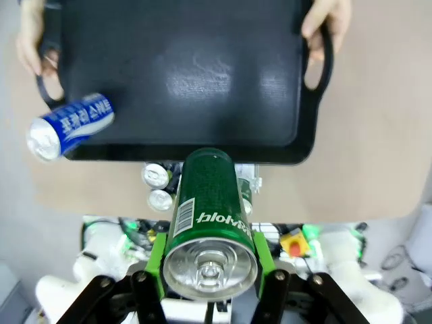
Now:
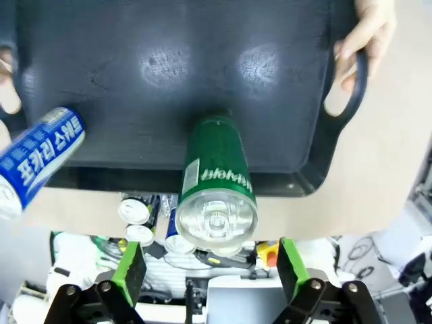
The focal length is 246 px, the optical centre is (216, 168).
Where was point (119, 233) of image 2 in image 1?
[146, 215]
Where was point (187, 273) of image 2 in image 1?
hidden
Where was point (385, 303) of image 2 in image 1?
[418, 317]
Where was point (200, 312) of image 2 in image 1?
[225, 309]
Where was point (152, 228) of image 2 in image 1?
[172, 195]
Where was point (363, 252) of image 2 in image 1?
[396, 262]
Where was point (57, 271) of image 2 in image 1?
[85, 254]
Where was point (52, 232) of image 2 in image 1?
[84, 224]
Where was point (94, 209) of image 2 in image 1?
[124, 190]
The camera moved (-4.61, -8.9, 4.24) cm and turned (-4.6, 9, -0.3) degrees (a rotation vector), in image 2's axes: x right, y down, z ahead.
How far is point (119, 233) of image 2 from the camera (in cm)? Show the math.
Match in image 1: (146, 215)
Lens distortion: too large to triangulate
Depth ~ 56.9 cm
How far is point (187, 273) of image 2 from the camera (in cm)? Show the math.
Match in image 1: hidden, so can't triangulate
Depth ~ 87.5 cm
